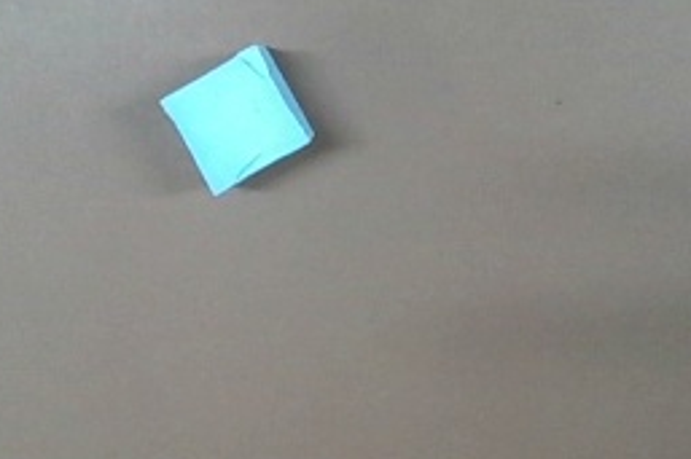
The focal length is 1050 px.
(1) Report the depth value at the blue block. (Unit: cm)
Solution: 56.3 cm
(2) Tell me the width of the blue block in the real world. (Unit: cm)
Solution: 6.2 cm
